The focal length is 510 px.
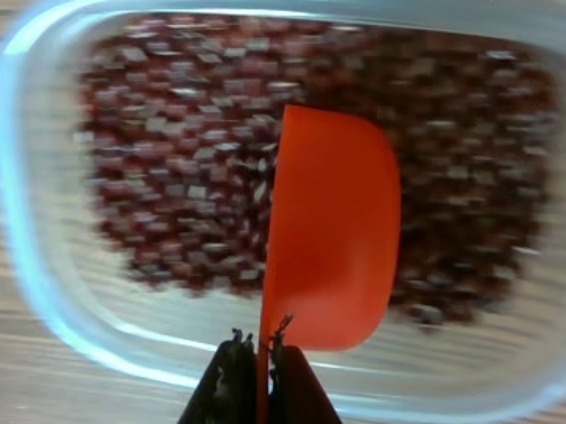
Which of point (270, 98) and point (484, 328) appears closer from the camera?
point (270, 98)

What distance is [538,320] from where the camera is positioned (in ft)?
0.708

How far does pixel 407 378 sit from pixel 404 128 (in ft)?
0.456

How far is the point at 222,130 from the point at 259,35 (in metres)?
0.030

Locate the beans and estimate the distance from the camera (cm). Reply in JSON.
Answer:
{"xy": [169, 141], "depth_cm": 15.1}

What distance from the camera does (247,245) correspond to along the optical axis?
6.40 inches

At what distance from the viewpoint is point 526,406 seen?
239mm

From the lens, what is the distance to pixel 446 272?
0.158 meters

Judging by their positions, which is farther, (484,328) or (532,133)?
(484,328)

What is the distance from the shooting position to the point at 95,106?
15.0 centimetres

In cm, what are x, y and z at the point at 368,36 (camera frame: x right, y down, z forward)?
(2.4, -4.8, 13.7)

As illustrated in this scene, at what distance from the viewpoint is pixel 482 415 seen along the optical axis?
0.244 metres

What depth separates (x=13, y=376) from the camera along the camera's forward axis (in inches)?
10.70

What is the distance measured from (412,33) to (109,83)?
87 millimetres

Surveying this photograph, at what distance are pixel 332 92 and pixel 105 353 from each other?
7.24 inches

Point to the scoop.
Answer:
[326,225]

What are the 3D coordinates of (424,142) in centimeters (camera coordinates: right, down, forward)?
(4.1, -2.0, 14.7)

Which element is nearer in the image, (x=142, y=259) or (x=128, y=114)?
(x=128, y=114)

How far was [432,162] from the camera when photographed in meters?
0.149
